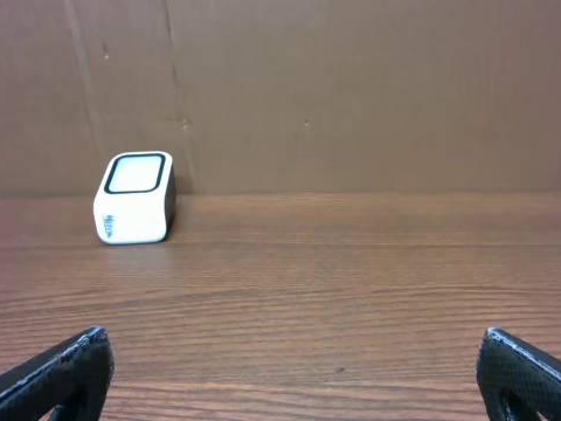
Give me the depth of pixel (304, 365).

12.4 inches

What distance separates pixel (549, 343) from pixel (19, 281)?

21.7 inches

Pixel (19, 281) and pixel (239, 156): which one is nearer to the camera?

Pixel (19, 281)

how far away is pixel (549, 343) from the camera in this shot

12.8 inches

Taking depth into account, what's the distance between pixel (551, 183) and pixel (222, 20)?

23.1 inches

